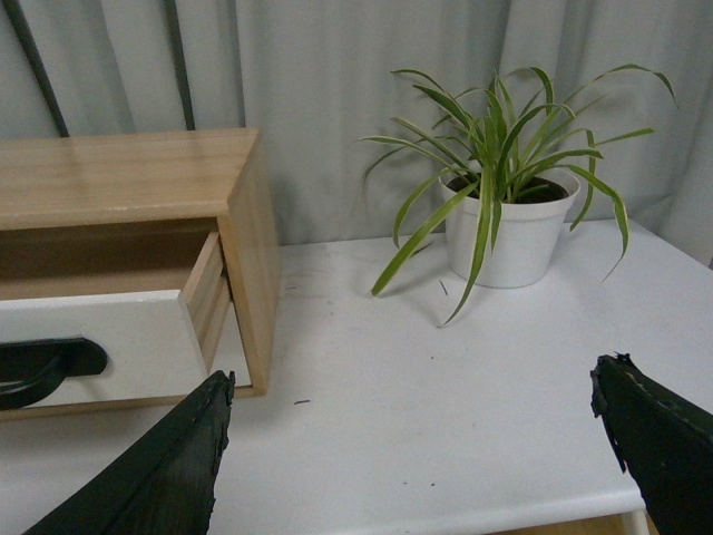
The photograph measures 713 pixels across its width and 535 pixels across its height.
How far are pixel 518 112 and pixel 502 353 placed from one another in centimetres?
35.6

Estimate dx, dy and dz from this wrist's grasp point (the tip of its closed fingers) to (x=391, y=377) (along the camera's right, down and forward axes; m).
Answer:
(0.029, 0.089, 0.375)

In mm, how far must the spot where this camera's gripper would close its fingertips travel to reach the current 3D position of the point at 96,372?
234

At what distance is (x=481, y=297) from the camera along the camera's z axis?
597 millimetres

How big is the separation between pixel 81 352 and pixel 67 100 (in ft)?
1.545

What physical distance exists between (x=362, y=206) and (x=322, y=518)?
471mm

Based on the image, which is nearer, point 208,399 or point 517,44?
point 208,399

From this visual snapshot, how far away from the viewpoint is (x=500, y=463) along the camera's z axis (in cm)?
38.3

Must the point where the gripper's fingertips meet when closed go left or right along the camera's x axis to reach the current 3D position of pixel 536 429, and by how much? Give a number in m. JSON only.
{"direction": "right", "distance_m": 0.160}

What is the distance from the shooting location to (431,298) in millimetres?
598

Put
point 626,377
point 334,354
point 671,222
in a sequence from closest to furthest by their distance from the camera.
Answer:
point 626,377
point 334,354
point 671,222

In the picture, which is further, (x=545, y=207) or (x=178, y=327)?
(x=545, y=207)

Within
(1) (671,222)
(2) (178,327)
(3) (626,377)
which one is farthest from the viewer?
(1) (671,222)

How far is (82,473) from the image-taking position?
1.263 feet

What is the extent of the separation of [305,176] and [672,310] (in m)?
0.528

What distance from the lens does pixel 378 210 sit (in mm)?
716

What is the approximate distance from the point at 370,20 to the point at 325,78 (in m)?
0.091

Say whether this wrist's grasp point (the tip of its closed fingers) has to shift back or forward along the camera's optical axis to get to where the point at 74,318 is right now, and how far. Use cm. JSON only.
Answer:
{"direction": "forward", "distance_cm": 14.5}

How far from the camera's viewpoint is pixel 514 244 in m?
0.571

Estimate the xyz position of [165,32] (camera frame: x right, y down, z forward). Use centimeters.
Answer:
(-24.0, -30.0, 55.0)

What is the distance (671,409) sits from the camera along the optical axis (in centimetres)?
7.6

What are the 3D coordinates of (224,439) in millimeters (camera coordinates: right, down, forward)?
(-30, 37, 99)

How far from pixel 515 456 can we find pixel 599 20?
564mm

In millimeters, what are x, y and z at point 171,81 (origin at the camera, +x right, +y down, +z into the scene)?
(-243, -250, 576)

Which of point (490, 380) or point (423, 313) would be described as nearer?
point (490, 380)

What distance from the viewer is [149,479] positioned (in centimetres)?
7.3

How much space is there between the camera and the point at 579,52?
2.010 ft
